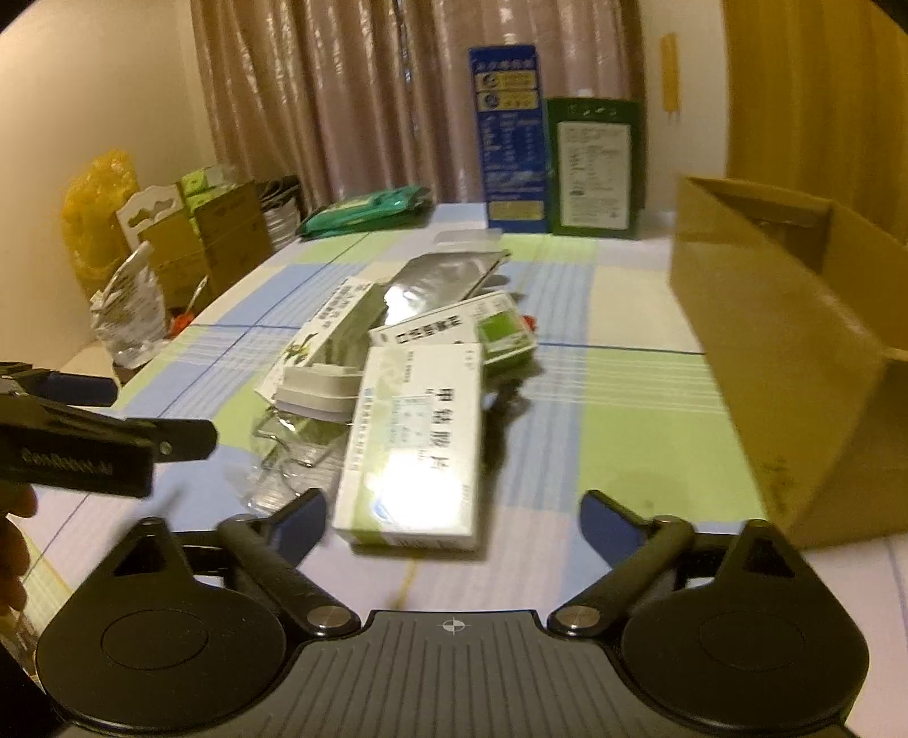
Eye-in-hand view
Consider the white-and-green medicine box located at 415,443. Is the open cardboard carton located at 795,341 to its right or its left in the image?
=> right
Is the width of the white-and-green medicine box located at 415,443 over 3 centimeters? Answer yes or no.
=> yes
